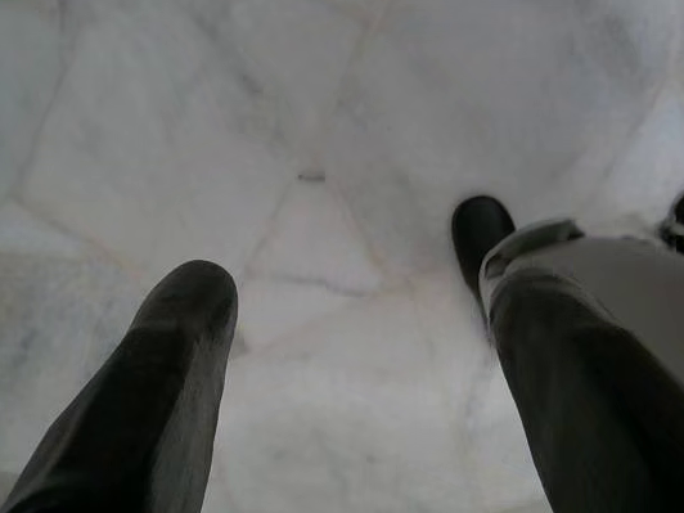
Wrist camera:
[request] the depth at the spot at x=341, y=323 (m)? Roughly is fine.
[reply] 0.62 m.
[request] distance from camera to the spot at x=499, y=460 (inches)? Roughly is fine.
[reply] 25 in.
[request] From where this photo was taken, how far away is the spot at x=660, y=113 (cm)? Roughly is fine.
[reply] 56 cm.
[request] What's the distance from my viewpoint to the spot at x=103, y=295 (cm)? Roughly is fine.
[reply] 65 cm.
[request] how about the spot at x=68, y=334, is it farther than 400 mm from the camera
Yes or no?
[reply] Yes.
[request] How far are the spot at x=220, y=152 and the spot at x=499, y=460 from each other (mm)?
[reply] 506 mm.
